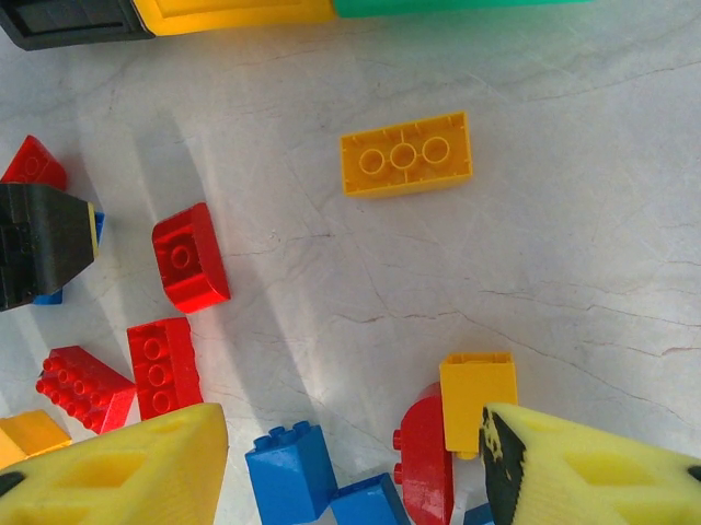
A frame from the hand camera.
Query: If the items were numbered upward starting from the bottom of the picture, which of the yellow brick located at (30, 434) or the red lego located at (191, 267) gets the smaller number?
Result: the yellow brick
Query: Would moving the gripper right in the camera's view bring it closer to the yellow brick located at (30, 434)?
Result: no
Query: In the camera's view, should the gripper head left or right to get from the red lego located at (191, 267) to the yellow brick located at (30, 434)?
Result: left
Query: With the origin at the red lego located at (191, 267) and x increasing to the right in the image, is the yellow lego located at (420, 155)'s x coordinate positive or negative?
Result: positive
